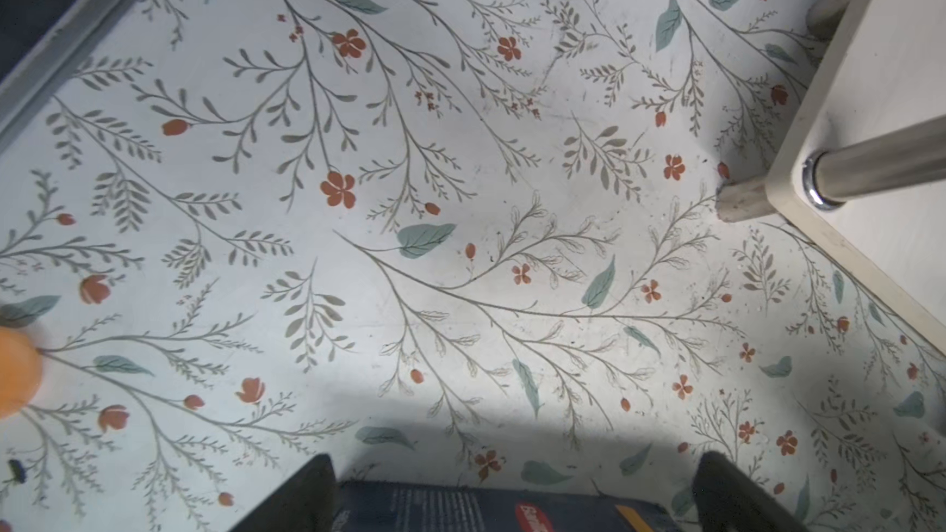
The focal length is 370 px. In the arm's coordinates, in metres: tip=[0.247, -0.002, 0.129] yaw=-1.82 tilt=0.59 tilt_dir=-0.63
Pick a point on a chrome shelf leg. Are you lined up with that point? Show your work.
Chrome shelf leg: pixel (925, 152)
Where the gripper would land: (465, 375)
Gap right in the image ≈ 0.170 m
Gap up in the image ≈ 0.095 m
Image right, in the arm's axes = (cos(yaw), sin(yaw)) = (cos(-1.82), sin(-1.82)) = (-0.247, -0.969)
Image up, in the arm's axes = (-sin(yaw), cos(yaw)) = (0.969, -0.247)
Move = gap right · image right + gap up · image up = 0.170 · (-0.247, -0.969) + 0.095 · (0.969, -0.247) = (0.050, -0.188) m
New position = tip + move = (0.247, -0.002) + (0.050, -0.188) = (0.297, -0.190) m
Length of the move = √(0.050² + (-0.188)²) = 0.195 m
Lined up (within 0.02 m)? 0.195 ≥ 0.02, so no
